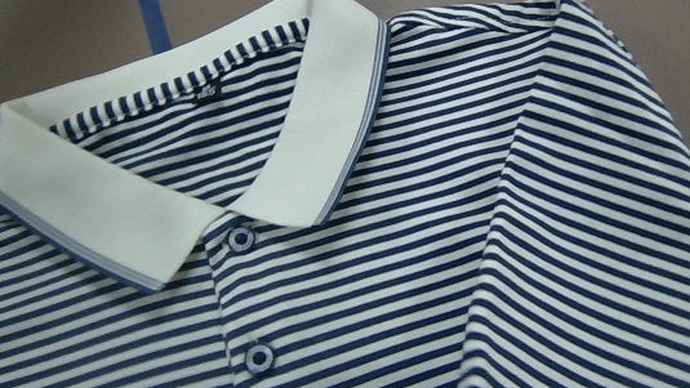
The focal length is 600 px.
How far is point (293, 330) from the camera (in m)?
0.229
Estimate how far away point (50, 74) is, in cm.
29.9
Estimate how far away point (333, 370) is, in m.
0.222
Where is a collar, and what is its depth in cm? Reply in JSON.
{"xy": [127, 224], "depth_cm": 25.2}
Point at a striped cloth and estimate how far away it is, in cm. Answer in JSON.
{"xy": [529, 268], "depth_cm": 23.0}
